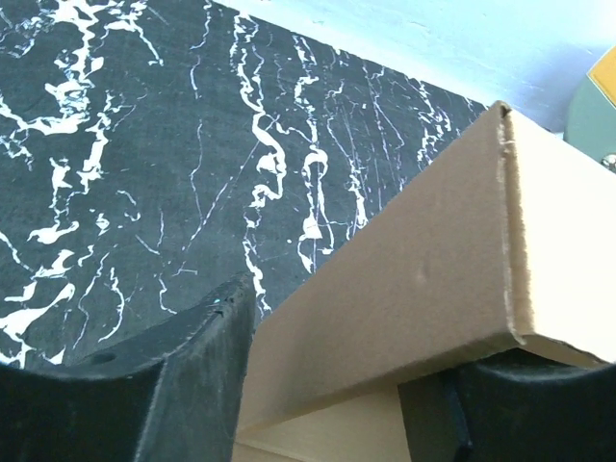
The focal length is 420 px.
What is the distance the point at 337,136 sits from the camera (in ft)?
1.221

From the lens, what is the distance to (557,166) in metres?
0.087

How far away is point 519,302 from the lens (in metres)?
0.064

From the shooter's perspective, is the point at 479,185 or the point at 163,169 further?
the point at 163,169

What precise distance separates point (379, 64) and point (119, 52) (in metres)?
0.289

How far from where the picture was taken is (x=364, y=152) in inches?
14.79

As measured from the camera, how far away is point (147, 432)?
0.213ft

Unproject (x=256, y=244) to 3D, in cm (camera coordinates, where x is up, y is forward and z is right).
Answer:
(-0.9, 27.3, -3.3)

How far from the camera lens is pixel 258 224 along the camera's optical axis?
0.282 metres

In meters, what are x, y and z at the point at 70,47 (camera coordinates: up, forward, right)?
(0.129, 0.299, -0.167)

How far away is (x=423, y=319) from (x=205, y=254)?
0.191 m

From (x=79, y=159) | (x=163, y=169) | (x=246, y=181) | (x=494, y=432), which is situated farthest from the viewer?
(x=246, y=181)

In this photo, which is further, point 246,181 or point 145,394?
point 246,181

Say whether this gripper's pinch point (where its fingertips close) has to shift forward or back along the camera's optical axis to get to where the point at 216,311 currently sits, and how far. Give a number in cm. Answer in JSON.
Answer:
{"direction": "back", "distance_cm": 4.0}

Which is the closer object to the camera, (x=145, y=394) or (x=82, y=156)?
(x=145, y=394)

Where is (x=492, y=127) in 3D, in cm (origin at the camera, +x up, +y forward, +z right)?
(2.2, 8.8, 4.0)

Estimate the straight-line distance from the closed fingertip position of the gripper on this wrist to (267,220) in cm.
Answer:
14.4

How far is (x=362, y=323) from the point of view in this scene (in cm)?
10.5

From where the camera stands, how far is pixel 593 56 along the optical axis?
53.2cm

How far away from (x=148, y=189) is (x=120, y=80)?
0.318 feet

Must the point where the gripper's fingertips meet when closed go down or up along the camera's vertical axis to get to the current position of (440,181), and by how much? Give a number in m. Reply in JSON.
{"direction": "up", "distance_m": 0.031}

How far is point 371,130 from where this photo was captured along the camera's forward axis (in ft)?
1.315

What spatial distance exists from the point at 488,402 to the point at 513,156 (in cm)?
4.8

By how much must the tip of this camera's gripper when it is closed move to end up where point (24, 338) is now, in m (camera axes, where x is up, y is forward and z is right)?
(-0.030, 0.043, -0.132)

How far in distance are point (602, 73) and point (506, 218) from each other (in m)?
0.547

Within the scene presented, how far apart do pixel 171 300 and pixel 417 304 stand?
0.574 feet

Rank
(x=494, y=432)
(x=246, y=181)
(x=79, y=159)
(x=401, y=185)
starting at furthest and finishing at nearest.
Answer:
(x=401, y=185) → (x=246, y=181) → (x=79, y=159) → (x=494, y=432)
